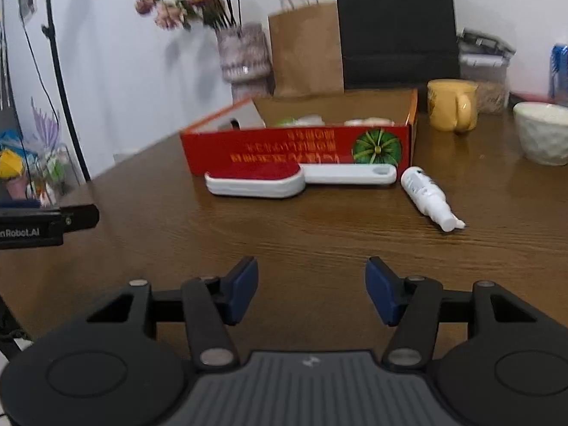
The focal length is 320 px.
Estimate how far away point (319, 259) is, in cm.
26.2
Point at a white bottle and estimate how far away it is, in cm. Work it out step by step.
Location: (427, 196)
Edges: (418, 210), (443, 193)
Span in pixels = √((443 − 418)² + (210 − 193)²) = 30 px
Physical span ≈ 2.8 cm
Depth = focal length × physical span / span in pixels = 320 × 2.8 / 30 = 29.9 cm
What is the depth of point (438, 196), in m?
0.280
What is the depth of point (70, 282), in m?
0.256
